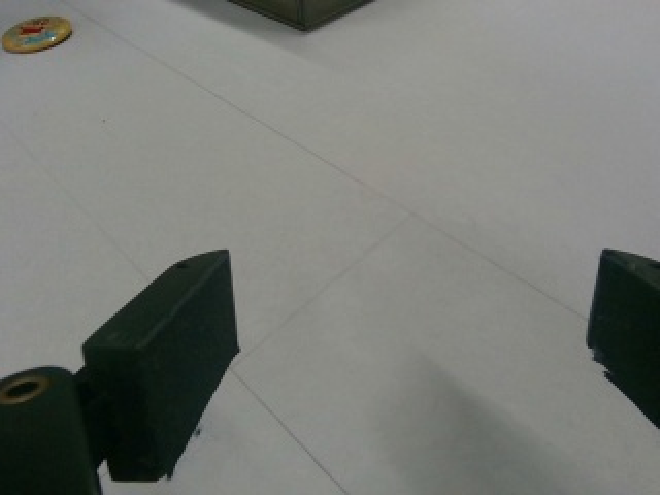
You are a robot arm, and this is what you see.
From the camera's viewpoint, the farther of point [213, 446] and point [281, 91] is point [281, 91].
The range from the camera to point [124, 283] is 17.7 centimeters.
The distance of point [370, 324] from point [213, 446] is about 6.1 centimeters.
